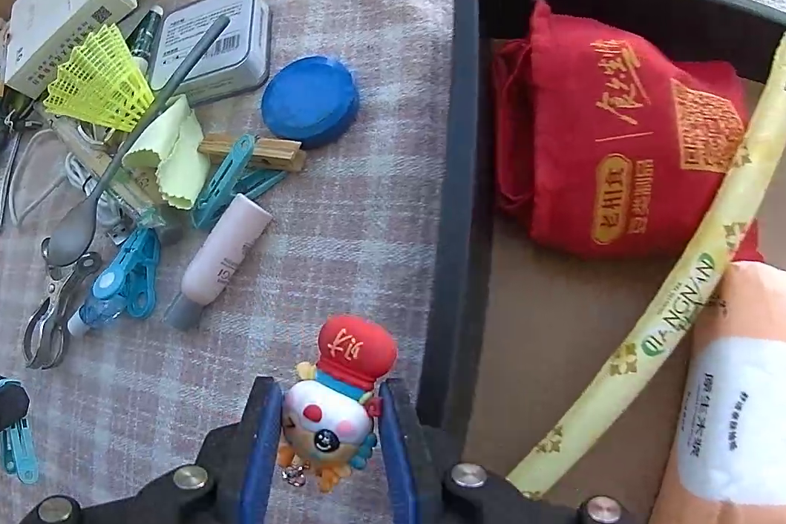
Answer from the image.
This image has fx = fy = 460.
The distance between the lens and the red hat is 124mm.
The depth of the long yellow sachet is 116mm.
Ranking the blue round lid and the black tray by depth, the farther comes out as the blue round lid.
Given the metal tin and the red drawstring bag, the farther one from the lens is the metal tin.
